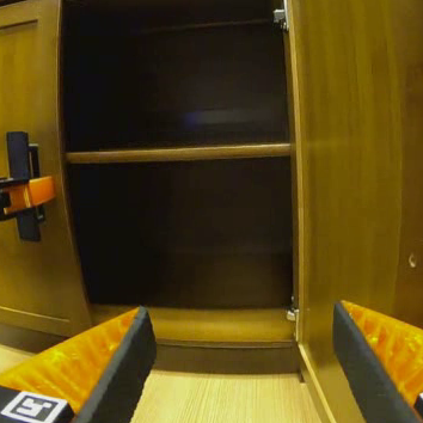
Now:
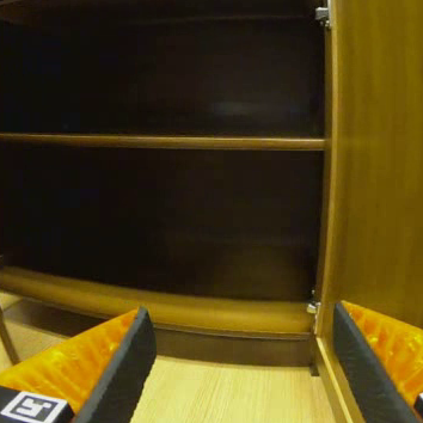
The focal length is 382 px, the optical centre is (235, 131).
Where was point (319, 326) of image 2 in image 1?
[300, 333]
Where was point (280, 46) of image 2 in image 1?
[246, 51]
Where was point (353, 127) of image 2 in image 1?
[314, 128]
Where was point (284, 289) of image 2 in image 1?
[265, 297]
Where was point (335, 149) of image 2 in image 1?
[299, 153]
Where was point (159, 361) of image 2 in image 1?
[153, 369]
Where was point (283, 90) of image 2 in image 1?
[256, 95]
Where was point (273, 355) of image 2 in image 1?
[259, 363]
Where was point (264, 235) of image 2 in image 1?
[244, 242]
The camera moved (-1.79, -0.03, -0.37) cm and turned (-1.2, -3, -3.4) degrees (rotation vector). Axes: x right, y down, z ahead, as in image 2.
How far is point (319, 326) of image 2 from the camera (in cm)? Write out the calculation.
Match in image 1: (300, 333)
Lens distortion: too large to triangulate
Estimated depth ≈ 40.8 cm
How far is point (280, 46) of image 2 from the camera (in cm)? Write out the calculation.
Match in image 1: (246, 51)
Lens distortion: too large to triangulate
Estimated depth ≈ 77.1 cm
